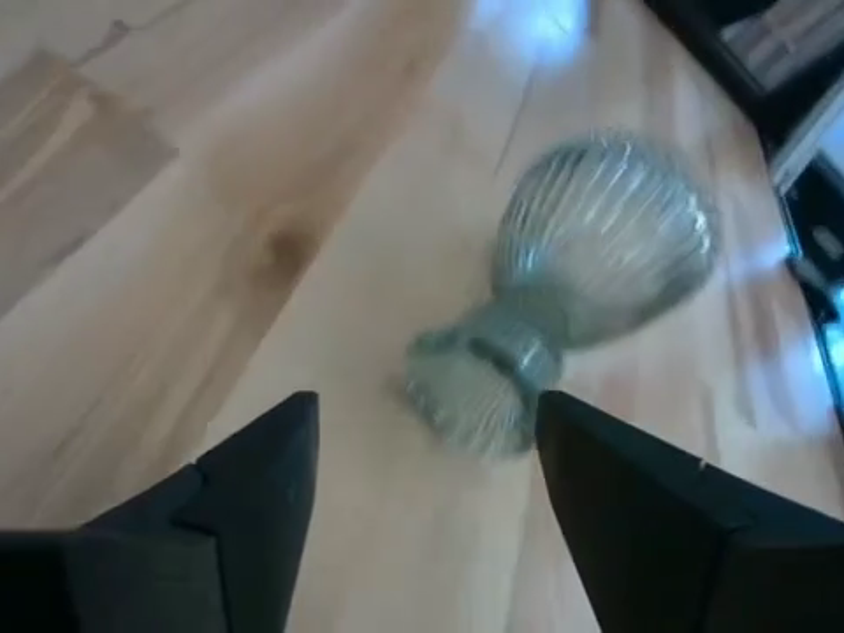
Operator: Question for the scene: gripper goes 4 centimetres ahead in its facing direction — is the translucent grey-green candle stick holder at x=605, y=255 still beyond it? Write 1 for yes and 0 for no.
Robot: 1
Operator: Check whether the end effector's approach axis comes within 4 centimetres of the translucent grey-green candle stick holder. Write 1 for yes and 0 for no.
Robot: 0
